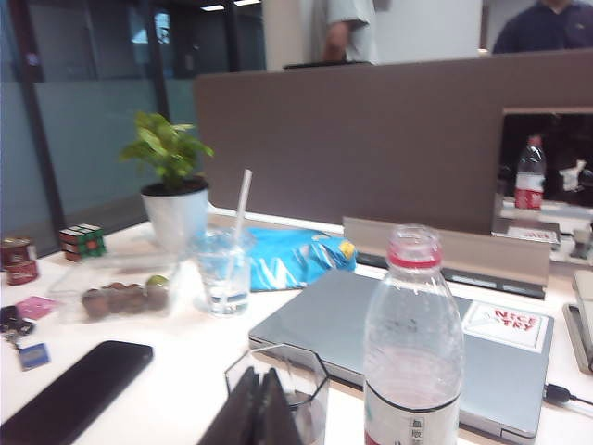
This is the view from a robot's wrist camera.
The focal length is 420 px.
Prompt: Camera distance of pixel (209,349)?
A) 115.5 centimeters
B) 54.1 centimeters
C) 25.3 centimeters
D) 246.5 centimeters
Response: B) 54.1 centimeters

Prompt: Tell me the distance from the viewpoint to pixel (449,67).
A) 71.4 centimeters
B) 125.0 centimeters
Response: A) 71.4 centimeters

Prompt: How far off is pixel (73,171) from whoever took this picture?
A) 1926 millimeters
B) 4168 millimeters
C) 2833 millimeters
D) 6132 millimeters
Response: C) 2833 millimeters

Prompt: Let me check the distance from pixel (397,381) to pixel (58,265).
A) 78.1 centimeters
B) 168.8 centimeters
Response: A) 78.1 centimeters

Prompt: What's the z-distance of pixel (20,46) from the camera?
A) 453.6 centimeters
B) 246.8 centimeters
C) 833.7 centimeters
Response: B) 246.8 centimeters

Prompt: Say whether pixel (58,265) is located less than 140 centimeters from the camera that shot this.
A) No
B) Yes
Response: B) Yes

